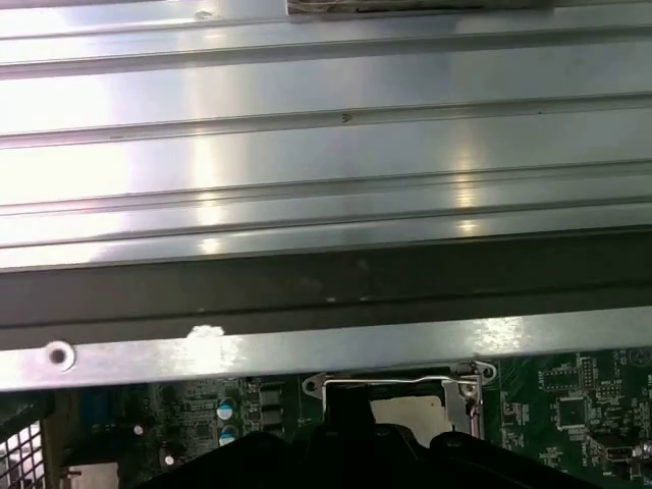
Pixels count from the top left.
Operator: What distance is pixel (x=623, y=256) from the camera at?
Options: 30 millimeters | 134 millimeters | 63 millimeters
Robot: 63 millimeters
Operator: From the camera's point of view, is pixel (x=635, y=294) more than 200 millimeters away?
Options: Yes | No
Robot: No
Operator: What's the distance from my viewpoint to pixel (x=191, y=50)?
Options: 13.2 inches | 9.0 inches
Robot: 9.0 inches
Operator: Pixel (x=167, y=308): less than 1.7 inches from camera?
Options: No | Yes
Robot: No
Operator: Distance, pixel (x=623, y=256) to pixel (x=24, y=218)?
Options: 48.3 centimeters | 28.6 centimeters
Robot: 28.6 centimeters
